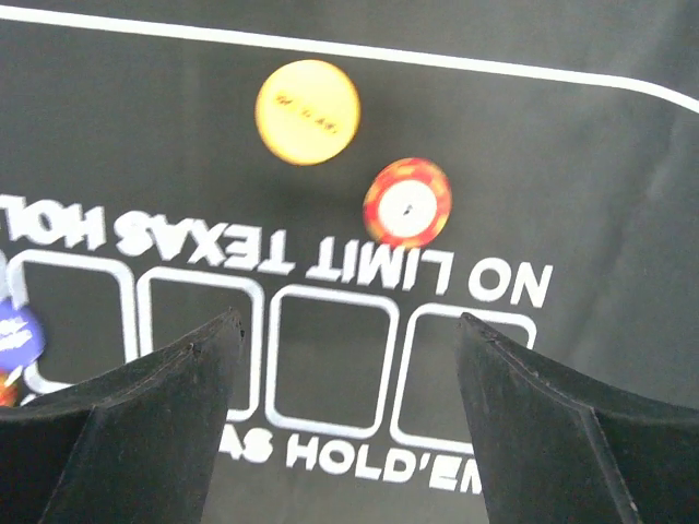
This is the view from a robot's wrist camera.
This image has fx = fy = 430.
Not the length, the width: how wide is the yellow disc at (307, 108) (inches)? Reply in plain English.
Approximately 2.0 inches.

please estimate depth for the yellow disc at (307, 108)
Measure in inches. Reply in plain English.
8.2 inches or so.

